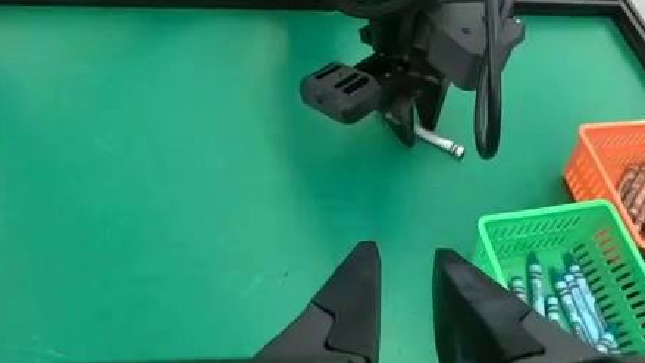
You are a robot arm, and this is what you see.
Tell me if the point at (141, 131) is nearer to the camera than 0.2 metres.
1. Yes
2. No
2
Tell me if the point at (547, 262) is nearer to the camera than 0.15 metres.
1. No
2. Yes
1
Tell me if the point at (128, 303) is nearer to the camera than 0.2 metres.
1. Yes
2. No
2
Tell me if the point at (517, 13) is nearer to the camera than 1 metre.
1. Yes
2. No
1
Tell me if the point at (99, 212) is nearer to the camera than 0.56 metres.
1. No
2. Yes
2
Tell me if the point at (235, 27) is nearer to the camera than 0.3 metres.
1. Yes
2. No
2
